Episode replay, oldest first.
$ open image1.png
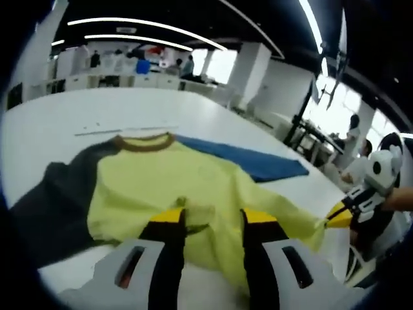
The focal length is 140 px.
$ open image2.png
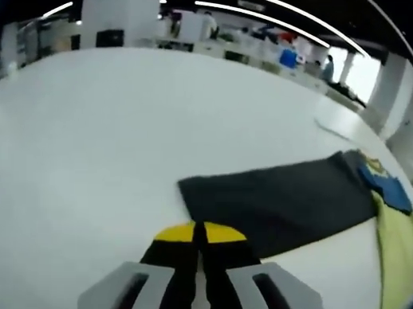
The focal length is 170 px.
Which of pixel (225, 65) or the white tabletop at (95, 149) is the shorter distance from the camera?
The white tabletop at (95, 149)
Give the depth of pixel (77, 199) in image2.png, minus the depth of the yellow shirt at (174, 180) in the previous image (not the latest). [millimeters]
-83mm
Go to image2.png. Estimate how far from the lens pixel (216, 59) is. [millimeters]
774mm
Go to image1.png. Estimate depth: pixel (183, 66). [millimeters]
4103mm
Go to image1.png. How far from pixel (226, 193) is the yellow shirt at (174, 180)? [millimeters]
81mm
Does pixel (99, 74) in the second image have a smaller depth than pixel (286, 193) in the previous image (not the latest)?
No
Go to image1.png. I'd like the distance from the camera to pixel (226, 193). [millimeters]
206mm
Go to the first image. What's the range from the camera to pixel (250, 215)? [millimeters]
98mm
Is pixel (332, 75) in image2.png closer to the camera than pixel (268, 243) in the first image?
No
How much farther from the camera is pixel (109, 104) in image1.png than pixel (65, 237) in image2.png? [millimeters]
292mm
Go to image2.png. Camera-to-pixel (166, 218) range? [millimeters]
125mm
